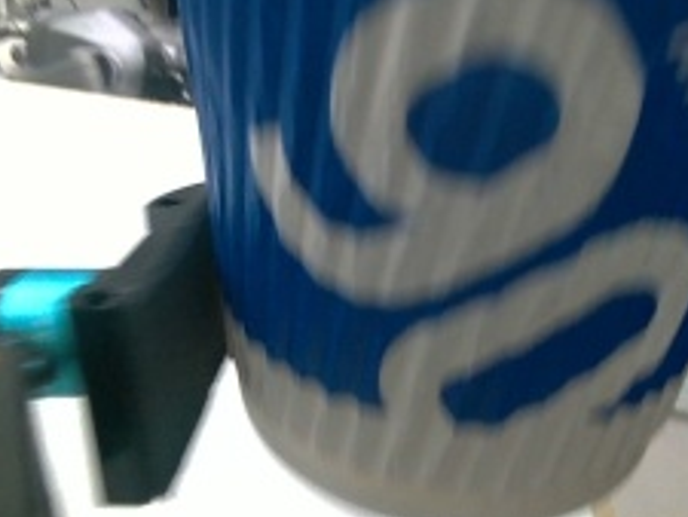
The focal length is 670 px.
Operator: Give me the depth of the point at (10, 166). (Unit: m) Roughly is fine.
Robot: 0.41 meters
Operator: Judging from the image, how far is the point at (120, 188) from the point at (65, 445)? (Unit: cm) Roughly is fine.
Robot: 19 centimeters
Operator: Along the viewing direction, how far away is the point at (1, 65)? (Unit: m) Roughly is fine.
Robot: 1.89 meters
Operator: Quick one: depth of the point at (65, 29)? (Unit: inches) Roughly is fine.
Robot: 70 inches
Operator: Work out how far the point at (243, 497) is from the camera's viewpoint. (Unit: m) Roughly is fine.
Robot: 0.24 meters
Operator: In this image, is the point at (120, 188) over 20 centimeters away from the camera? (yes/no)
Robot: Yes
